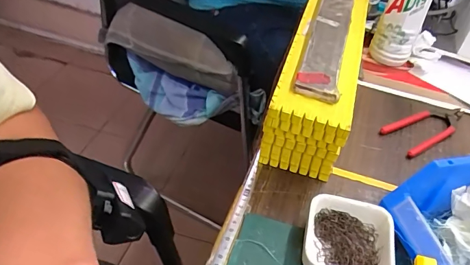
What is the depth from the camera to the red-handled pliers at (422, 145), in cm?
52.3
